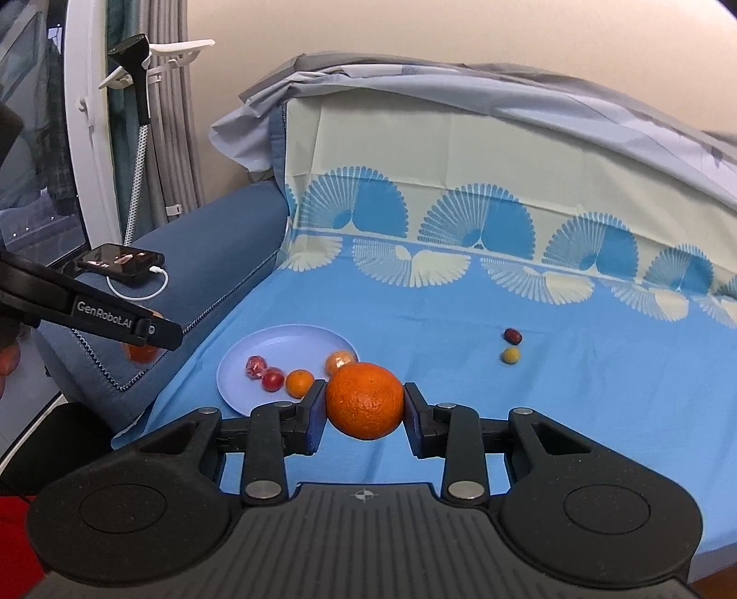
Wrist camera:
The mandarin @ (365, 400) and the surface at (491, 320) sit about 0.512 m from each other.
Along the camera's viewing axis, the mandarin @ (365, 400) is 0.126 m out.
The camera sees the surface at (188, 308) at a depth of 0.498 m.
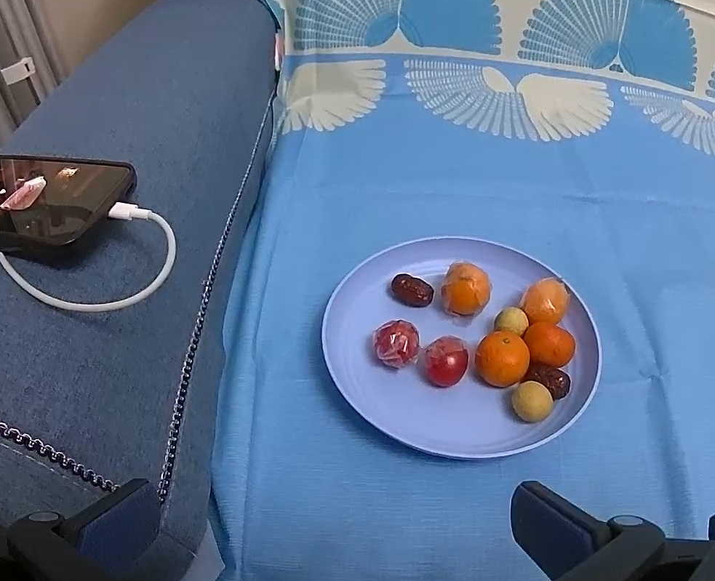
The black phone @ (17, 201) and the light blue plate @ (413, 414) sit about 0.286 m from each other.
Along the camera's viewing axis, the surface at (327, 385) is 0.370 m out.
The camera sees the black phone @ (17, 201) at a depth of 0.268 m.
